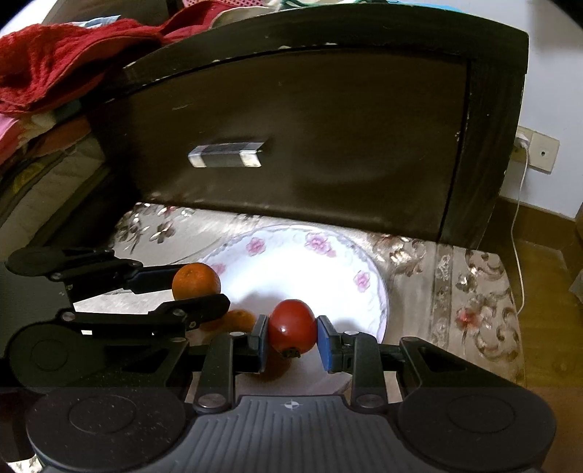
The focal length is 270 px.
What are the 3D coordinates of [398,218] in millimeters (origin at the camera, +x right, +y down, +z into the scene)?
(104, -38, 253)

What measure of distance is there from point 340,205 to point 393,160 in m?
0.076

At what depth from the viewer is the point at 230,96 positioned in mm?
216

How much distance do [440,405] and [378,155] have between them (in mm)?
207

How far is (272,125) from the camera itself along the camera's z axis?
0.749 ft

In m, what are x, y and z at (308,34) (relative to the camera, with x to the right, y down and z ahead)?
(0.011, -0.165, 0.149)

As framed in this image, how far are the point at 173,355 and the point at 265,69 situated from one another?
0.219 m

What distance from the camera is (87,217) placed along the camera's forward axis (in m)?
0.357

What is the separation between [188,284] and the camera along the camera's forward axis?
0.549 ft

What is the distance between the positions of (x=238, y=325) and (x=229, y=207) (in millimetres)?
186

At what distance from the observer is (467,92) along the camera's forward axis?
138mm

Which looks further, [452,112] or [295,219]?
[295,219]

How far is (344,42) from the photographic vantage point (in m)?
0.147

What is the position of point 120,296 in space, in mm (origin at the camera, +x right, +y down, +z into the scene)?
(-213, 49, 281)

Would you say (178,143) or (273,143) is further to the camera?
(178,143)

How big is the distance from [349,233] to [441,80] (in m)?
0.175

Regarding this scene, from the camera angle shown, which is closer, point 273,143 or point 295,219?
point 273,143

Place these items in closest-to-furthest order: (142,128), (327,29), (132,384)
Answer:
(132,384) → (327,29) → (142,128)

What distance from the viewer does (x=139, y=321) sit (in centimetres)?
11.2

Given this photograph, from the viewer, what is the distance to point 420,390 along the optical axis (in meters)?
0.057

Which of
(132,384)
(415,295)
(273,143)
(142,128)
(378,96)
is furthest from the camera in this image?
(142,128)

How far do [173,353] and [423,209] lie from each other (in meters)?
0.237

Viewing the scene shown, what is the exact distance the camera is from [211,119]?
24.3 cm
